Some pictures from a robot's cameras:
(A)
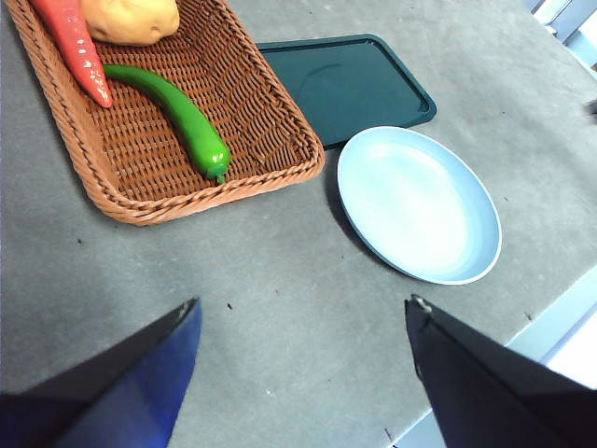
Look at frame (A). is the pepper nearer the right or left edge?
Left.
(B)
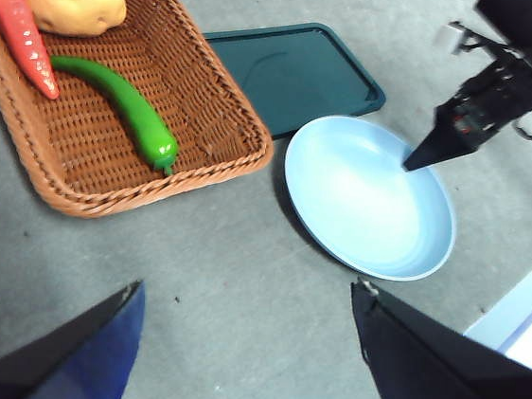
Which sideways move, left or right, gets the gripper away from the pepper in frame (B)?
Right.
